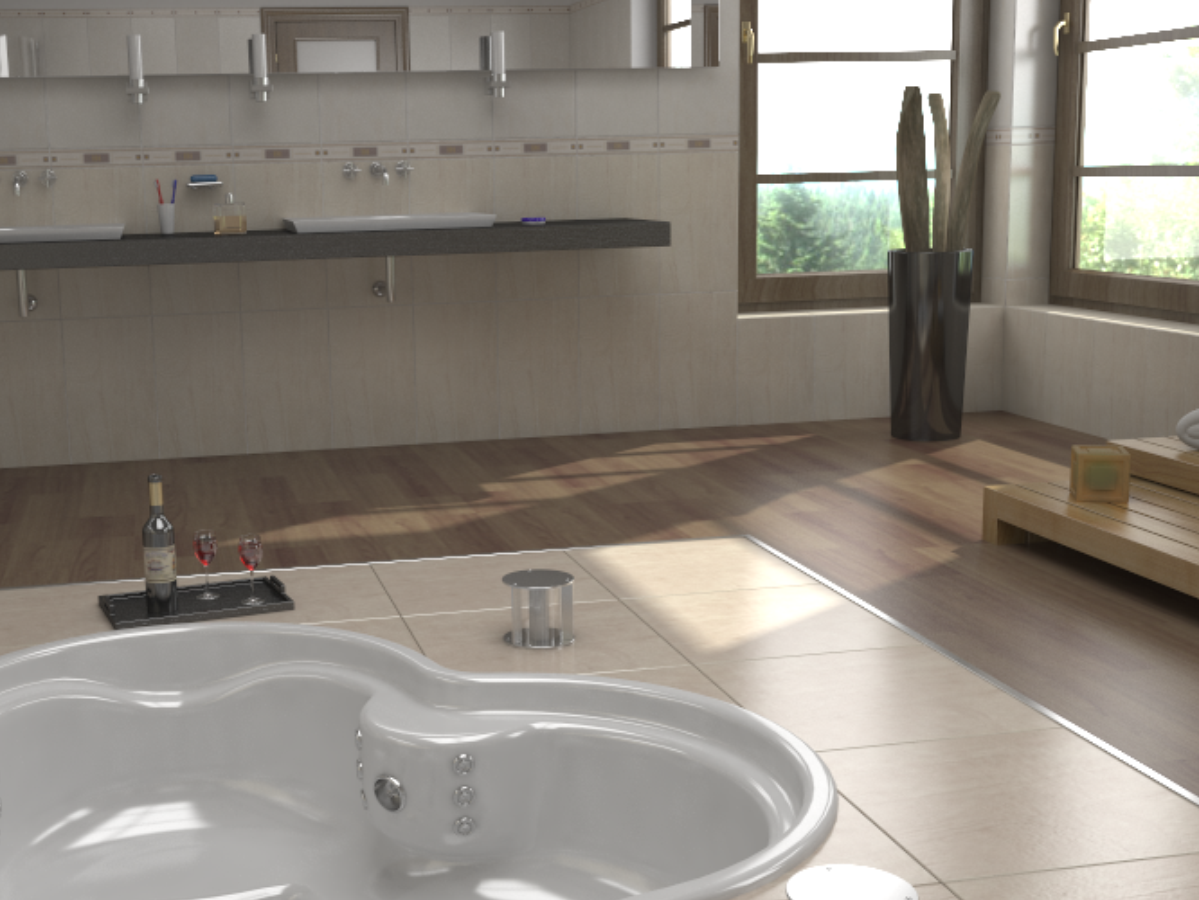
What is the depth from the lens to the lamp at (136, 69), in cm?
519.1
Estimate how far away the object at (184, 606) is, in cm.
364.4
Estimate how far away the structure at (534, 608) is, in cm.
331.9
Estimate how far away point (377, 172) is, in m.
5.401
